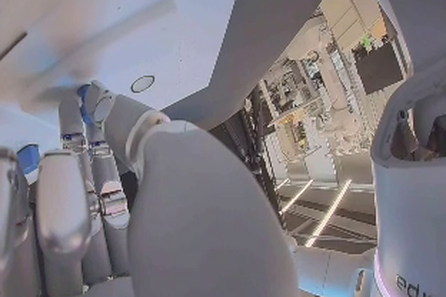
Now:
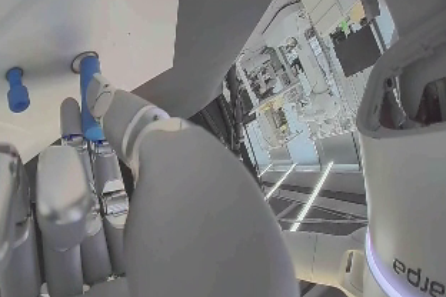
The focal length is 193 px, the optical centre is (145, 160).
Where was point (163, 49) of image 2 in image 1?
[204, 72]
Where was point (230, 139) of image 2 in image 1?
[250, 152]
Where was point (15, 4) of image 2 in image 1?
[99, 34]
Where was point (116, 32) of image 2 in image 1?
[171, 59]
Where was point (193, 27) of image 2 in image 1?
[231, 55]
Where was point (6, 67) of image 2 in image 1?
[77, 84]
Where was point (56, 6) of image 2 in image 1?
[131, 38]
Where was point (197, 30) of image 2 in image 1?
[234, 57]
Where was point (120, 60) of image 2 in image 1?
[168, 82]
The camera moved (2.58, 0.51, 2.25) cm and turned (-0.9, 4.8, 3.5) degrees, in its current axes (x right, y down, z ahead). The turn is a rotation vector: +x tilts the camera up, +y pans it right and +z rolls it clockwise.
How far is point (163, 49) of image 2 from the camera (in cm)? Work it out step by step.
Match in image 1: (204, 72)
Lens distortion: too large to triangulate
Depth by eye: about 18.8 cm
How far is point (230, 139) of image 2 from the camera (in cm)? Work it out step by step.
Match in image 1: (250, 152)
Lens distortion: too large to triangulate
Depth by eye: about 67.2 cm
